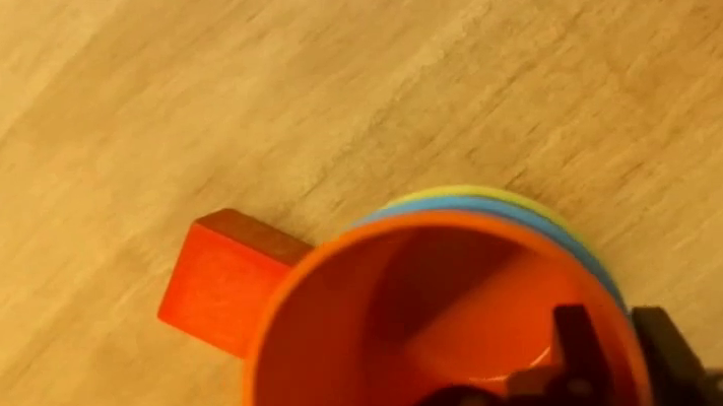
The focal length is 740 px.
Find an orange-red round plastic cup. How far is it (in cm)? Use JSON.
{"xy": [408, 313], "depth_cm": 22.5}
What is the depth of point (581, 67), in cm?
24.2
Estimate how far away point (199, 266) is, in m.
0.238
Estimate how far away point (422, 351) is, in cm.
23.1
